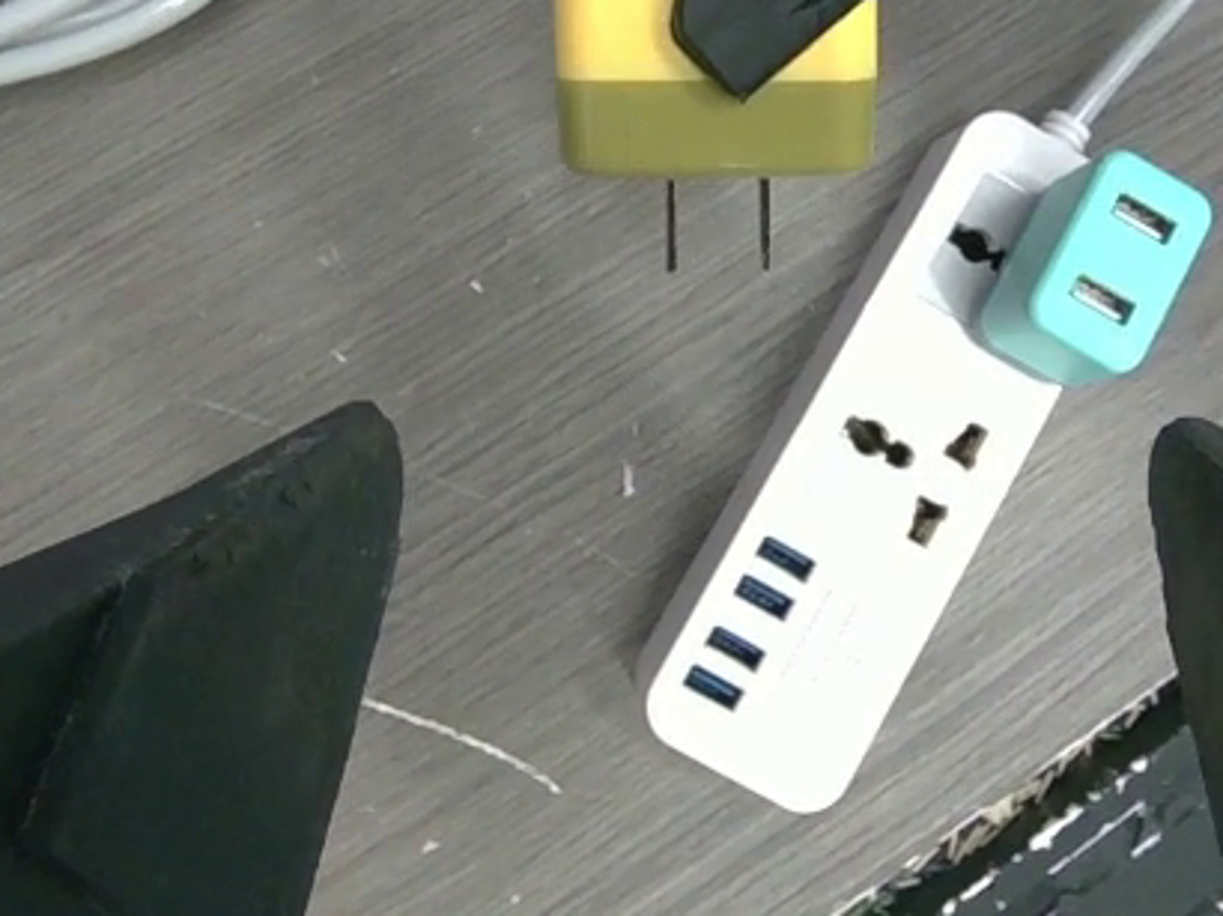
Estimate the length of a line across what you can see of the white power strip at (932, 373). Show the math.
Actual size ≈ 15.7 cm
Edges: (717, 772), (1058, 142)
Size in the image = √((1058 - 717)² + (772 - 142)²) = 716 px
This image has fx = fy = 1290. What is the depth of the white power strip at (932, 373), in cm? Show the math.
Distance from the camera = focal length × actual size / size in the image = 1290 × 15.7 / 716 = 28.3 cm
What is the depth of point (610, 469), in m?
0.303
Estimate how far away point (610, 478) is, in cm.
30.3
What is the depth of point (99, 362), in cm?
28.6
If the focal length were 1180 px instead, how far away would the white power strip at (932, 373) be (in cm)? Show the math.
Distance from the camera = focal length × actual size / size in the image = 1180 × 15.7 / 716 = 25.9 cm
